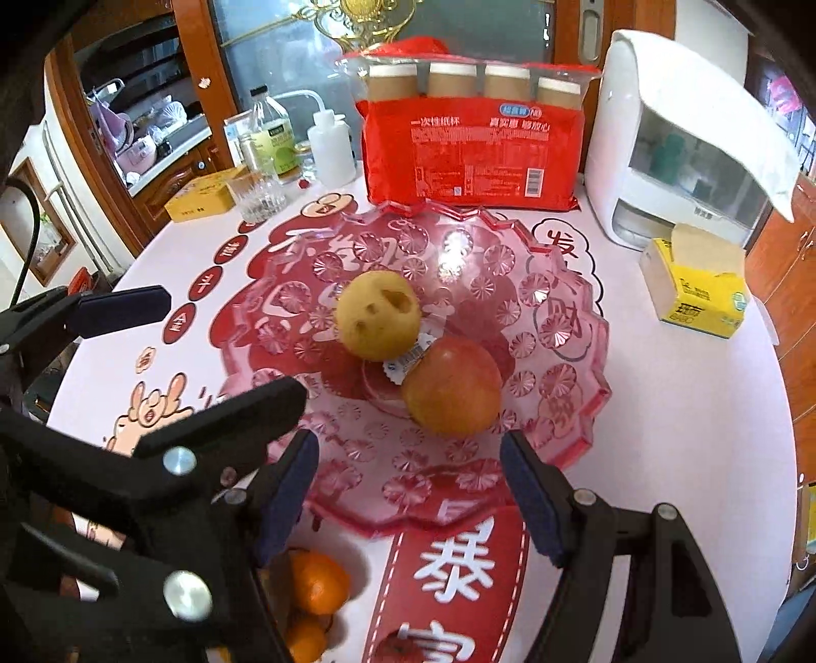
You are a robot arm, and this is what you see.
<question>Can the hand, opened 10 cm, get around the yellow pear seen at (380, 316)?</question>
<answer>Yes</answer>
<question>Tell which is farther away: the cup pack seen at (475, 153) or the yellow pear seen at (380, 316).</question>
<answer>The cup pack</answer>
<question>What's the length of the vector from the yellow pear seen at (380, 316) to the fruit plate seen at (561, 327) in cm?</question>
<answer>13.4 cm</answer>
